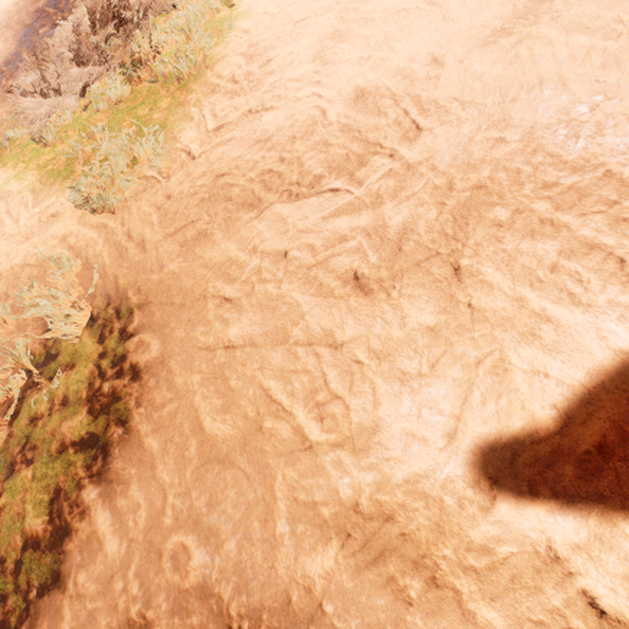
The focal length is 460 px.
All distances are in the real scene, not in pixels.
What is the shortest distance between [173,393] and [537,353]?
1534mm

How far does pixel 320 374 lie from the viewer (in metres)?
1.98

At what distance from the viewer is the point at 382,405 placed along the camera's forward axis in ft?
6.09

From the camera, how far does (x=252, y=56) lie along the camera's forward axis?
315 cm

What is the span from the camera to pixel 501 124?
2209 mm

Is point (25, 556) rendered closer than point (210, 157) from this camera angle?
Yes

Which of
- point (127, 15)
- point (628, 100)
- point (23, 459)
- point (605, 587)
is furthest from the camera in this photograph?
point (127, 15)

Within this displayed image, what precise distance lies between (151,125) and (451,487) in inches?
115

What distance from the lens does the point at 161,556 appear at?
6.20 feet

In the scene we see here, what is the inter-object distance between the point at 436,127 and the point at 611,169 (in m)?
0.76

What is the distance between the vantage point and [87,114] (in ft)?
11.5

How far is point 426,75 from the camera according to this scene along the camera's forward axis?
8.14 feet

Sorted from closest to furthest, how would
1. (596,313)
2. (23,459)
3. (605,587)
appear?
(605,587), (596,313), (23,459)

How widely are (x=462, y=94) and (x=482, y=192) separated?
63 cm

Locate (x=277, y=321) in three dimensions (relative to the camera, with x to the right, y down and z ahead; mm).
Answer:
(-184, 25, 2167)

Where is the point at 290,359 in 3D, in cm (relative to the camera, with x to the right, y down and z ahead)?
(-12, 19, 207)

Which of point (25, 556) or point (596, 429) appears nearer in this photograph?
point (596, 429)

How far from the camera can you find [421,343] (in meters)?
1.90

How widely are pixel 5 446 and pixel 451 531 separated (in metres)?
2.22

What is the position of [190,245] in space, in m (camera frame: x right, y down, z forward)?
(-0.72, -0.40, 2.56)

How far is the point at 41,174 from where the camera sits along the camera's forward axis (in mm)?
3382

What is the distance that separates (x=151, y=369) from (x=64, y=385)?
0.56 m
